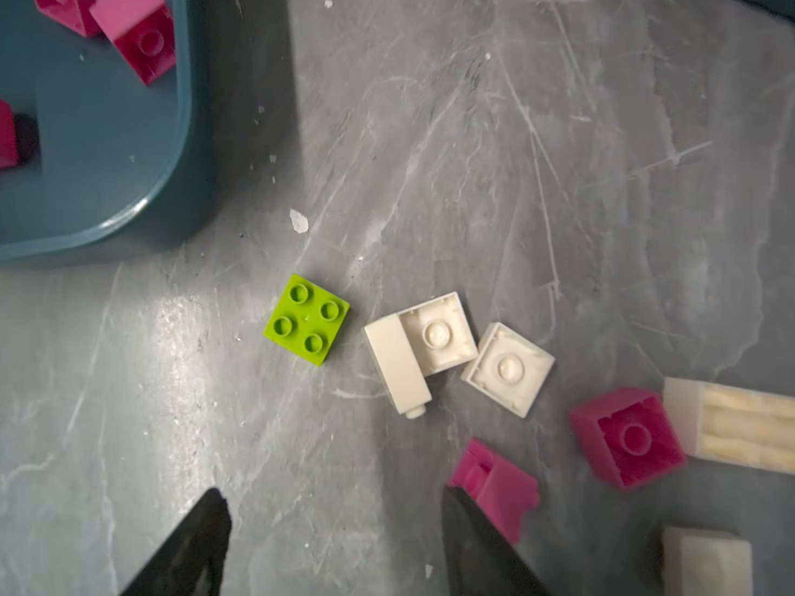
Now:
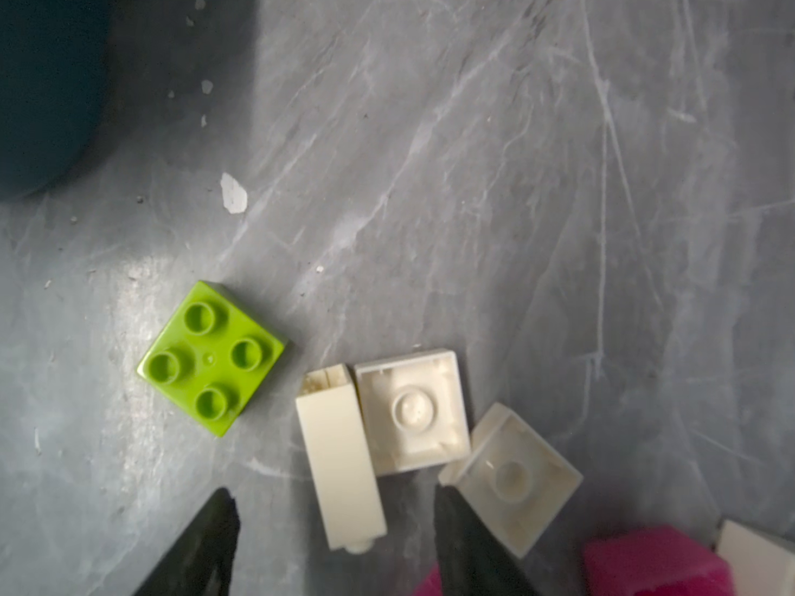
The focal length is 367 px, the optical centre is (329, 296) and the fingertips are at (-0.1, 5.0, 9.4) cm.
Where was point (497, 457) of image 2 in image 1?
[496, 356]
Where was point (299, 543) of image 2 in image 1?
[375, 441]
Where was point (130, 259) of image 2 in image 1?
[241, 273]
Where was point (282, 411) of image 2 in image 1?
[350, 354]
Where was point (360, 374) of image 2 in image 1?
[399, 315]
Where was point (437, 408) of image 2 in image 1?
[452, 332]
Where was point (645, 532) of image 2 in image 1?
[608, 393]
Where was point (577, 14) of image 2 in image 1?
[499, 69]
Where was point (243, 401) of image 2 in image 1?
[330, 342]
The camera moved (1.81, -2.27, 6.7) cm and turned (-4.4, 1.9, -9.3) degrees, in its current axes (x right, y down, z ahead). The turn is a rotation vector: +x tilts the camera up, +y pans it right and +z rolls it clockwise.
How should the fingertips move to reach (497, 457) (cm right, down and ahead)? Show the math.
In image 1: (496, 356)
Lens distortion: small
Without the rotation = (496, 356) rotated by (4.4, -1.9, 9.3) degrees = (470, 351)
Disparity in y = 351 - 457 = -106 px
Pixels from centre = 351 - 296 = 55 px
Depth = (focal length · move down - pixels from centre · move ahead) / disparity = (367 · (-2.27) - 55 · 6.7) / (-106) = (-833.09 - 368.5) / (-106) = -1201.59 / (-106) = 11.3 cm
Right of the camera ≈ 5.1 cm
Down from the camera ≈ 4.7 cm
Offset = (right, down, depth) - fingertips = (5.1, 4.7, 11.3) - (-0.1, 5.0, 9.4) = (5.2, -0.3, 1.9) cm
If I closed now, would that point be between the fingertips? no
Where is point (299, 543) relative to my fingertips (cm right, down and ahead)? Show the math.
In image 1: (375, 441)
Lens distortion: small
Without the rotation = (375, 441) rotated by (4.4, -1.9, 9.3) degrees = (341, 413)
Disparity in y = 413 - 543 = -130 px
Pixels from centre = 413 - 296 = 117 px
Depth = (focal length · move down - pixels from centre · move ahead) / disparity = (367 · (-2.27) - 117 · 6.7) / (-130) = (-833.09 - 783.9) / (-130) = -1616.99 / (-130) = 12.4 cm
Right of the camera ≈ -1.1 cm
Down from the camera ≈ 7.8 cm
Offset = (right, down, depth) - fingertips = (-1.1, 7.8, 12.4) - (-0.1, 5.0, 9.4) = (-1.0, 2.8, 3.0) cm
If I closed now, would that point be between the fingertips? no
